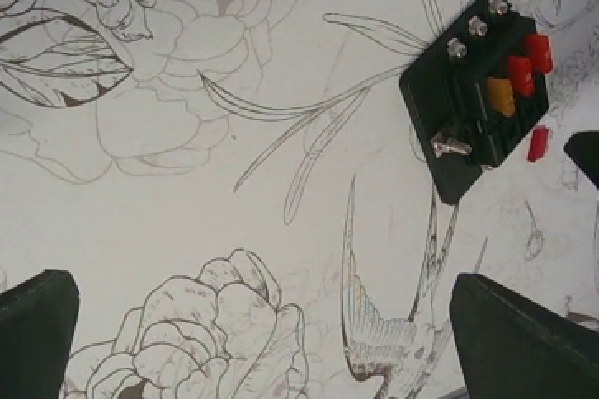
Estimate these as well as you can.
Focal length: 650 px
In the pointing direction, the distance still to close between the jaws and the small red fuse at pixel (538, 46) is 0.16 meters.
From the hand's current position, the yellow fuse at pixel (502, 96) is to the right.
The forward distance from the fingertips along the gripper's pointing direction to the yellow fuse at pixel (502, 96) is 0.13 meters.
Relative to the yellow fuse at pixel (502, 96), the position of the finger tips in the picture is lower.
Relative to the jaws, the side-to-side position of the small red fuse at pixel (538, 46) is 0.13 meters to the right.
